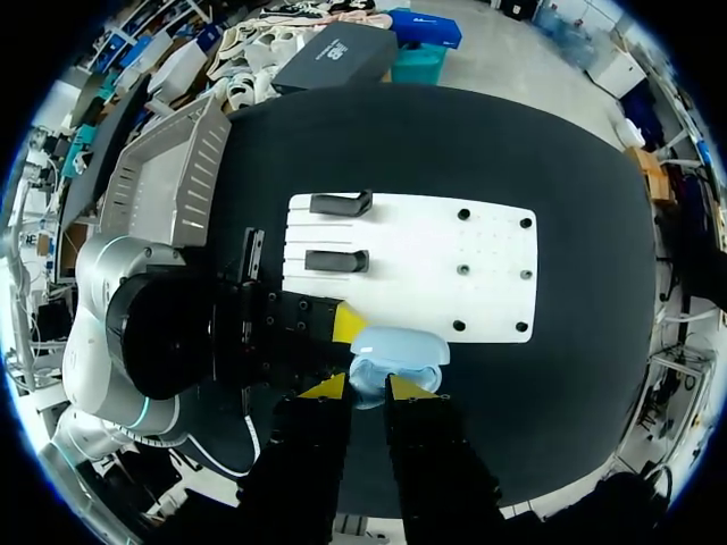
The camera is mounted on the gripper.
what's the real distance the surface at (496, 134) to the surface at (567, 324)
Use inches. Leave out the unit.

10.6

Please tell me the depth of the surface at (567, 324) as seen from the camera. Use inches. Leave out the unit.

9.2

Give me the direct distance from the surface at (510, 391) to the surface at (269, 277). Use inches. Leave out the unit.

13.2

Tell me how far into the scene the surface at (510, 391) sits, measured from the camera. Use inches. Leave out the unit.

9.7

Looking at this photo, what's the depth of the surface at (558, 215) in inches? Leave out the unit.

9.2

Give me the range from the camera to the surface at (415, 159). Use inches. Leave out the unit.

10.0

I'd like the distance from the camera to the surface at (269, 277). Use inches. Leave out the unit.

10.9

